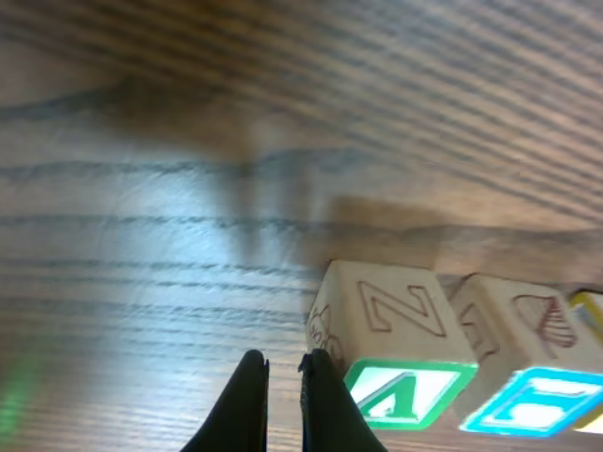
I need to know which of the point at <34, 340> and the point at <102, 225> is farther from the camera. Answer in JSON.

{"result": "point at <34, 340>"}

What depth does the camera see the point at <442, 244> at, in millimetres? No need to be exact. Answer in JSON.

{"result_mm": 109}

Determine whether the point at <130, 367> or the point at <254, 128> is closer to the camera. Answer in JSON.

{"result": "point at <254, 128>"}

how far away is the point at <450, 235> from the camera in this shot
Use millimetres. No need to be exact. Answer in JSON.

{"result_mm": 107}

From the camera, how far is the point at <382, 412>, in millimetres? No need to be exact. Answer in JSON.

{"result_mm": 97}

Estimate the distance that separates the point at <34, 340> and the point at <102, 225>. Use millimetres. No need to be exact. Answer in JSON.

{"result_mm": 52}

